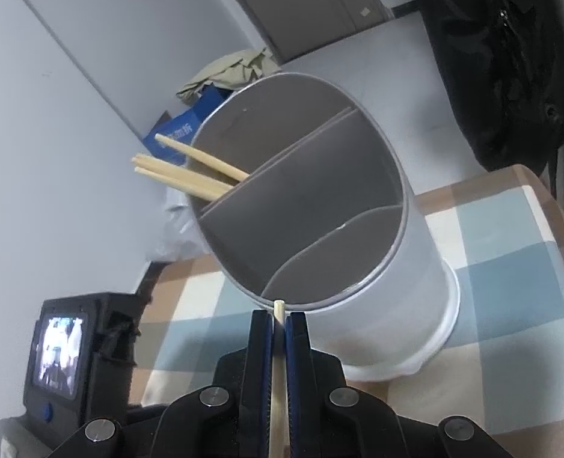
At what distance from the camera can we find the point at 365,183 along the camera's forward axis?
0.19 meters

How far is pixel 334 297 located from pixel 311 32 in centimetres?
240.0

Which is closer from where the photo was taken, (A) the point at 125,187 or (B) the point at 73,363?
(B) the point at 73,363

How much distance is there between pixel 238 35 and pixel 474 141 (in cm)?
208.5

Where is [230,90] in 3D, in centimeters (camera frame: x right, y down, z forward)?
(-21.1, -57.0, 144.0)

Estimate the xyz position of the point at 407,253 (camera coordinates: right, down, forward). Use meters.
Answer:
(0.057, 0.011, 0.161)

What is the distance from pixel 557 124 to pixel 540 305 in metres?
0.24

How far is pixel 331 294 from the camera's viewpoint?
0.542 ft

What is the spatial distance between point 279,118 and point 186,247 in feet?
3.27

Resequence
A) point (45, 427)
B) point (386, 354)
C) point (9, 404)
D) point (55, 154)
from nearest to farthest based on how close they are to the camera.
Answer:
point (45, 427), point (386, 354), point (9, 404), point (55, 154)

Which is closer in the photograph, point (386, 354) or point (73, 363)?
point (73, 363)

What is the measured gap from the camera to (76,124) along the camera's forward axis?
3.510 ft

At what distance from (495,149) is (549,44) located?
0.502 ft

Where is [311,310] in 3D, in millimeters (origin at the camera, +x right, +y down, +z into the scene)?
(13, 36, 162)

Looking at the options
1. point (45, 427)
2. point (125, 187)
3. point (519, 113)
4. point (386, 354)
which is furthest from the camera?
point (125, 187)

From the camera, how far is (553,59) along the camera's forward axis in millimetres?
275

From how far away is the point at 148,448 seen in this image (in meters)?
0.06

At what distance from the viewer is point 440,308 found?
199 millimetres

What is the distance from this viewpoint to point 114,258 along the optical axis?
1117 millimetres

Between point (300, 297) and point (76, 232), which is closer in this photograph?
point (300, 297)

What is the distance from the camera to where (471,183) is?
288 mm

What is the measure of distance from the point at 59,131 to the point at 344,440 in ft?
4.08

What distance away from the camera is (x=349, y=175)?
0.633 feet
